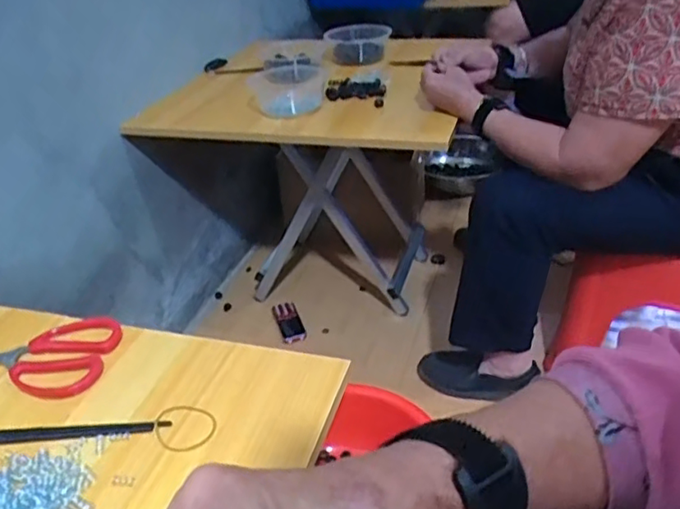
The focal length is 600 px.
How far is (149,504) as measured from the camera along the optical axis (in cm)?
41.6

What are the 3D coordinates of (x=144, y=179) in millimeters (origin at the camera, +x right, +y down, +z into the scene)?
(-385, -148, 1185)

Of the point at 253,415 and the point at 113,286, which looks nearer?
the point at 253,415

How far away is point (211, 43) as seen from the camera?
1.425m

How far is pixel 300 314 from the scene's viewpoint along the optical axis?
140.1cm

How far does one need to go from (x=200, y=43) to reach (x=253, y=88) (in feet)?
1.403

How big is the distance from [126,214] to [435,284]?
0.722 metres

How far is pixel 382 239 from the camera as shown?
153.4cm

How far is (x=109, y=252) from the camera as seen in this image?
44.28 inches

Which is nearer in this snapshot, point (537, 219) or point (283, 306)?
point (537, 219)

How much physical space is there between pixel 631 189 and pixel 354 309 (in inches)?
26.98

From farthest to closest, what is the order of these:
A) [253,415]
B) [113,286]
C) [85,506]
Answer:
[113,286]
[253,415]
[85,506]

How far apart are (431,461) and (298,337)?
1.126 metres

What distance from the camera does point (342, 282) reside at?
1503 mm

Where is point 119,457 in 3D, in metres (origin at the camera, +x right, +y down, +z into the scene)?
(-0.166, 0.153, 0.452)

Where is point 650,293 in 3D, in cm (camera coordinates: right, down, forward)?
(52.8, 6.6, 102.3)

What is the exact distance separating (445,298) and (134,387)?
1004 millimetres

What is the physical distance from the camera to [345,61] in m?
1.310

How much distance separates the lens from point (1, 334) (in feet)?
1.961

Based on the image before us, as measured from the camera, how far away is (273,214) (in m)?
1.773

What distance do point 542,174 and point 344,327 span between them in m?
0.633

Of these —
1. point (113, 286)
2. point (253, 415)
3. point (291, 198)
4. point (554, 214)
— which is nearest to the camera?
point (253, 415)

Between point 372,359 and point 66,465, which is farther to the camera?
point 372,359
